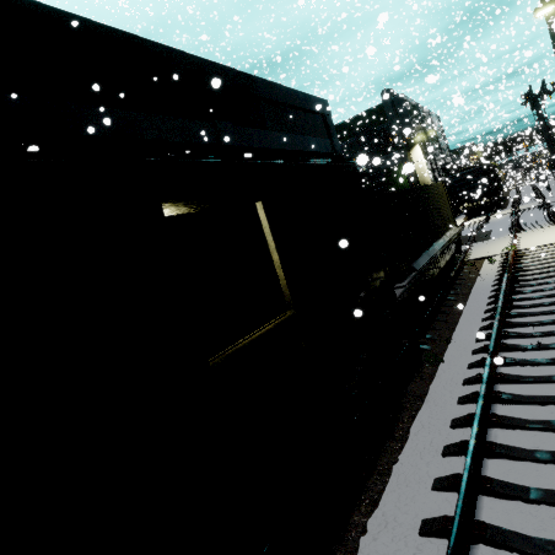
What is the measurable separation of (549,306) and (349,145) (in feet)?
130

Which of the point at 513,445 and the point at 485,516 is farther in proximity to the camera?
the point at 513,445

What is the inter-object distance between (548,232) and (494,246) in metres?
2.44

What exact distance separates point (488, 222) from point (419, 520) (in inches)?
1367

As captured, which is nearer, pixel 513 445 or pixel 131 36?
pixel 513 445

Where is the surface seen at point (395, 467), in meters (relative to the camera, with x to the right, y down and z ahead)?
(1.72, 2.79, 6.42)

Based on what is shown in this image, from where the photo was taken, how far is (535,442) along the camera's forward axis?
600 centimetres

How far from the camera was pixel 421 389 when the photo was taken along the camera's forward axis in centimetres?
862

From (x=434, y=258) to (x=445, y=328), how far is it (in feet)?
12.5

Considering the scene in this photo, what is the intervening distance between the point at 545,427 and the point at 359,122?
133 ft

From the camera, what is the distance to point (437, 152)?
5380 centimetres

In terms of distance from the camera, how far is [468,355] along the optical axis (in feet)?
31.2

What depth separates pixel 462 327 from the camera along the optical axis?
1165 cm

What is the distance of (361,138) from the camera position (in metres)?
24.8

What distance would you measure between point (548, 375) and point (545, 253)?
38.5 feet

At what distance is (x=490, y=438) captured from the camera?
6.32 m

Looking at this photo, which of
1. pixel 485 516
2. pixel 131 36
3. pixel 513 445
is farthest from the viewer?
pixel 131 36

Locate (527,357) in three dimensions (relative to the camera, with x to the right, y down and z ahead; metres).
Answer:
(4.87, 1.51, 8.59)

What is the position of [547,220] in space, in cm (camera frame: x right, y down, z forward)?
(1664, -381, 2652)

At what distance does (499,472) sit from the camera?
5.61 metres

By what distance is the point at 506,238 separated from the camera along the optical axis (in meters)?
23.5

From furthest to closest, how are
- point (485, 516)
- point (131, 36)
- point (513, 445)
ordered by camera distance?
point (131, 36), point (513, 445), point (485, 516)
